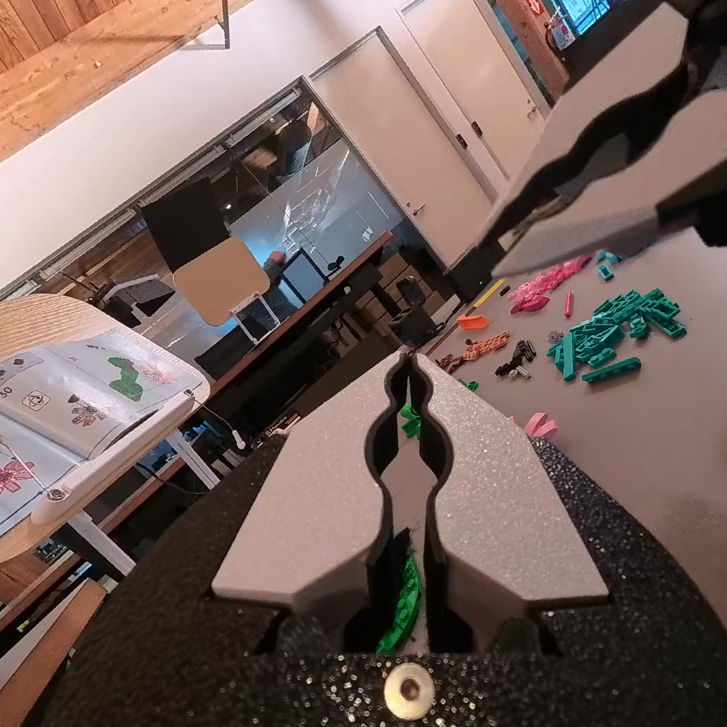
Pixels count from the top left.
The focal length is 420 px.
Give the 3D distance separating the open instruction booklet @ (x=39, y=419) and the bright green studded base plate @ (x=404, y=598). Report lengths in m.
0.391 m.
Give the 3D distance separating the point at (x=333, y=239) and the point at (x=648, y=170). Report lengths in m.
4.239 m.
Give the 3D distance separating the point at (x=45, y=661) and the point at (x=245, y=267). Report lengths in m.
1.501 m.
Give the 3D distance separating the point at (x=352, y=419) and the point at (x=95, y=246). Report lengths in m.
4.342 m.
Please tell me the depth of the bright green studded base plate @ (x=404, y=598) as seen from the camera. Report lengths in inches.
8.1 in.
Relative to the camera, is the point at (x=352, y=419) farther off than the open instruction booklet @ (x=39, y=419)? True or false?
False.
